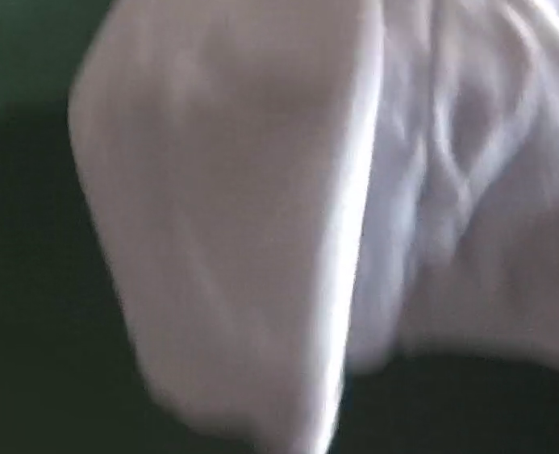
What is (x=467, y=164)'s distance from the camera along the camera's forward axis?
0.136 meters

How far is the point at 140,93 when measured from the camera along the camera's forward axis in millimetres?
159

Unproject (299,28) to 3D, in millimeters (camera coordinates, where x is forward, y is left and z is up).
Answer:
(156, -5, 54)

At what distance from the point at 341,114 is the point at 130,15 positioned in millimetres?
83

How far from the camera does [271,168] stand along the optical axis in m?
0.145

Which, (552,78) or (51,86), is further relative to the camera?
(51,86)

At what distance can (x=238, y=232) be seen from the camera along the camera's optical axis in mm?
150

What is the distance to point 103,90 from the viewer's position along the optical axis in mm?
164

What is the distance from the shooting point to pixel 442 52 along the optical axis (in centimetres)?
14.6

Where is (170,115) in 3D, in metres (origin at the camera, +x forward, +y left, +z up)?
(0.155, 0.028, 0.030)

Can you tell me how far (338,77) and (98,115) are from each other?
6.8 cm

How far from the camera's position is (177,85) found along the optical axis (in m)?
0.156

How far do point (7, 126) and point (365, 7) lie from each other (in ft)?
0.361

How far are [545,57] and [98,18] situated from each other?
142 mm

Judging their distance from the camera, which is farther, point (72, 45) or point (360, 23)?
point (72, 45)

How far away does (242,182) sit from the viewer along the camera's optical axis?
149 millimetres
